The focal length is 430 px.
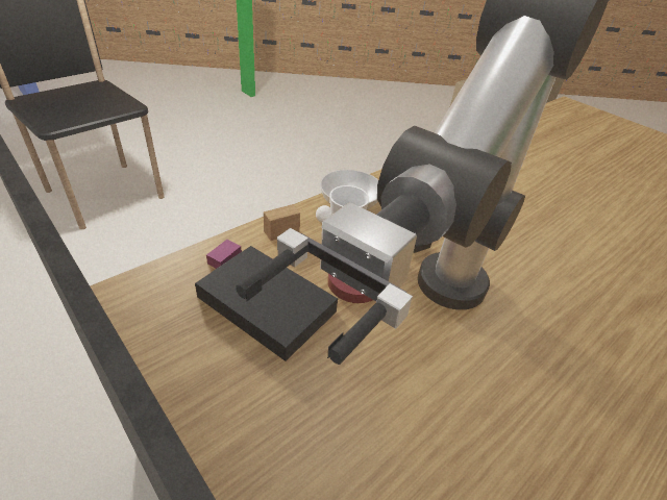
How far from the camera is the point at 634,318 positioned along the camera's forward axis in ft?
2.817

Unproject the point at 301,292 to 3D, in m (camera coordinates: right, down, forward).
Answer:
(-0.058, 0.077, 0.785)

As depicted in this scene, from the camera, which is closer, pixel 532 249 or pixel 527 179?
pixel 532 249

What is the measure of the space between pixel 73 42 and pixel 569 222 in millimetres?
2067

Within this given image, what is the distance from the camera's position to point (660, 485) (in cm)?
61.2

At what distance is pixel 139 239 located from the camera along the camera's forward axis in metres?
1.901

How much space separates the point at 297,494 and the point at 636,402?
1.871 ft

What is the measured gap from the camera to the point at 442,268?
0.830 m

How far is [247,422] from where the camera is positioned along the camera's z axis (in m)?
0.633

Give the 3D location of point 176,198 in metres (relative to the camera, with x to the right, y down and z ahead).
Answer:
(-0.782, -0.257, 2.151)

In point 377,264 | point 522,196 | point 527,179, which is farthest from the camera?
point 527,179

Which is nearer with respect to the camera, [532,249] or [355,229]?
[355,229]

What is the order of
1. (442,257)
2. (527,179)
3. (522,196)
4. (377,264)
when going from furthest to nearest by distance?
(527,179)
(442,257)
(522,196)
(377,264)

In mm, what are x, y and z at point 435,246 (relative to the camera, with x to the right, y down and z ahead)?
(230, -8, 979)

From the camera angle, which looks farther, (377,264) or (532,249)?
(532,249)

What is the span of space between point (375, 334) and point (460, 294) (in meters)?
0.184

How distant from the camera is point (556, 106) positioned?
170.1 cm

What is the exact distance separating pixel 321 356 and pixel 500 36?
20.91 inches

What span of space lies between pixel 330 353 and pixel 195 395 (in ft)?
1.388

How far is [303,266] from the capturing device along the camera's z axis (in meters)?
0.894

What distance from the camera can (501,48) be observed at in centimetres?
49.6

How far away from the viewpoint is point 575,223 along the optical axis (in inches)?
43.11

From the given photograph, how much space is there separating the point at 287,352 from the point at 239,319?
0.107 meters
